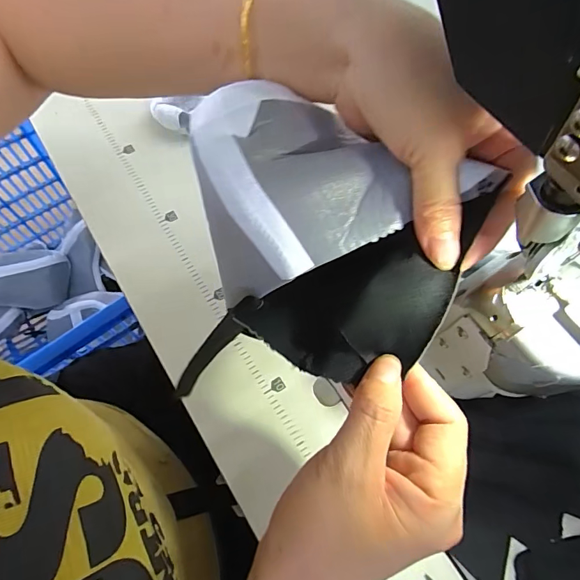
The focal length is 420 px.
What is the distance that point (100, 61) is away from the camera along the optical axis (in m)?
0.24

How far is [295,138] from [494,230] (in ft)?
0.34

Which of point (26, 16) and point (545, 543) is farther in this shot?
point (545, 543)

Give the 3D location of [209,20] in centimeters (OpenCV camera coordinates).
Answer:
(-3.7, -12.5, 19.3)

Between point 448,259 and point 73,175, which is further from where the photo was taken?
point 73,175

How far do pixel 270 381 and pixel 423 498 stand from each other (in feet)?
0.66

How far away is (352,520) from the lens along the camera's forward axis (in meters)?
0.17

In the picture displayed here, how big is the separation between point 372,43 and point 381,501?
18.5 cm

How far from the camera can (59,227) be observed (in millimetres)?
951

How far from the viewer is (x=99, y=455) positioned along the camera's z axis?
0.714ft

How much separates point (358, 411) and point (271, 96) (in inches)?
5.80

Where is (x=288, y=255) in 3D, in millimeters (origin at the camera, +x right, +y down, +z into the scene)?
(-1, -16, 198)

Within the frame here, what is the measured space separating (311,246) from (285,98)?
0.07m

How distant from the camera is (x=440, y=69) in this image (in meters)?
0.16

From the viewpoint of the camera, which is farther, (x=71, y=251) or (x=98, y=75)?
(x=71, y=251)

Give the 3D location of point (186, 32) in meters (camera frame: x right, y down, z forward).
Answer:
(-0.050, -0.125, 0.202)

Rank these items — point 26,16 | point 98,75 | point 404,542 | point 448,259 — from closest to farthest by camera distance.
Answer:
point 404,542, point 448,259, point 26,16, point 98,75

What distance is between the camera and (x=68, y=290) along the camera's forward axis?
2.940 feet

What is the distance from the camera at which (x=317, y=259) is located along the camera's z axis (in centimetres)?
19.9

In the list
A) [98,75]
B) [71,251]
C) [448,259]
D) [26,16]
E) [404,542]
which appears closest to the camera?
[404,542]

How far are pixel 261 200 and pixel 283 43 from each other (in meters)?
0.07

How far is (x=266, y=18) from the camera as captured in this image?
18.6 centimetres

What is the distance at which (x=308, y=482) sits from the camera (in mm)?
178
